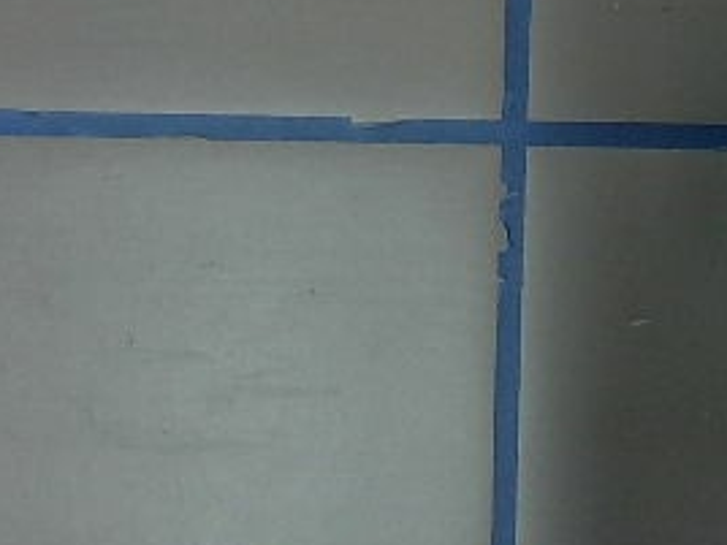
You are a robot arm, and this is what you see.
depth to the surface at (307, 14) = 19 inches
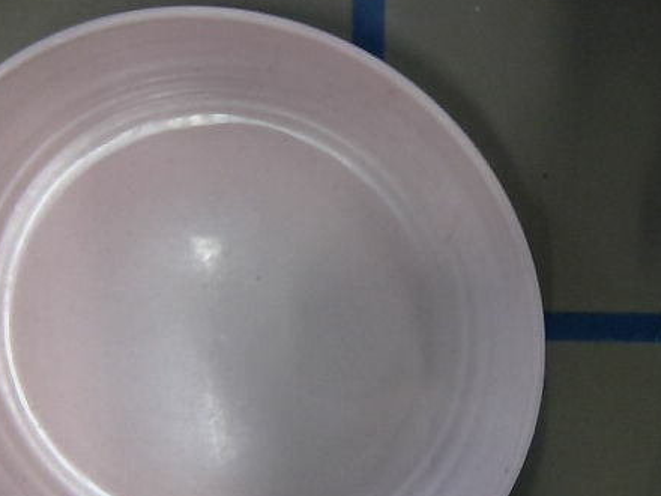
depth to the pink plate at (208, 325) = 10 inches
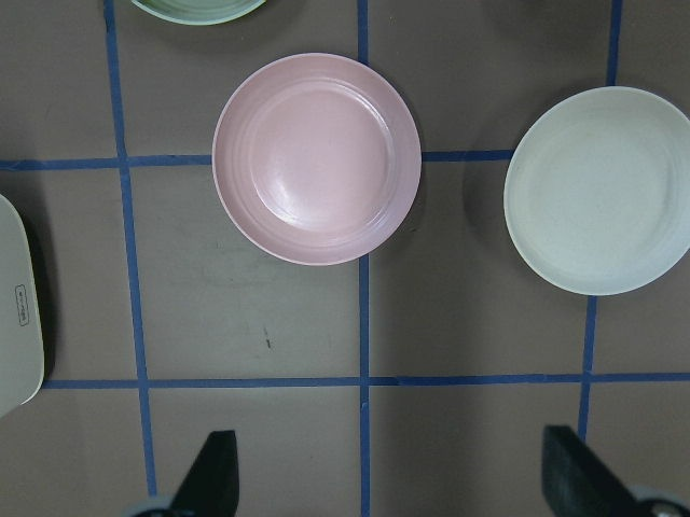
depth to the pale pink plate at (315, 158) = 20 inches
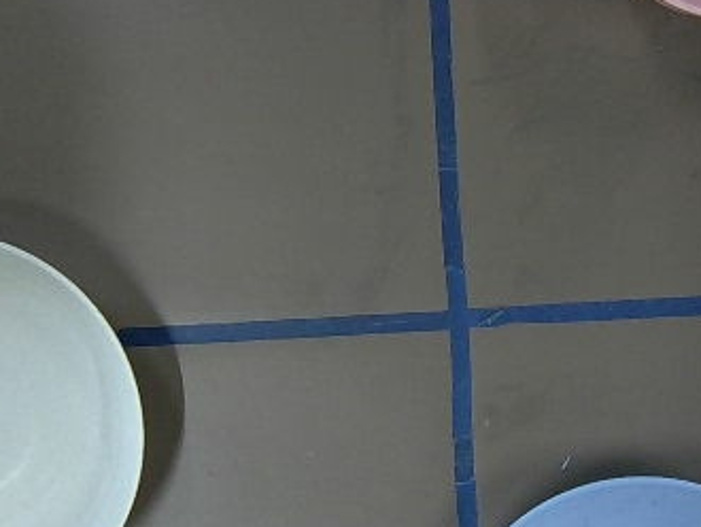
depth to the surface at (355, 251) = 20 inches
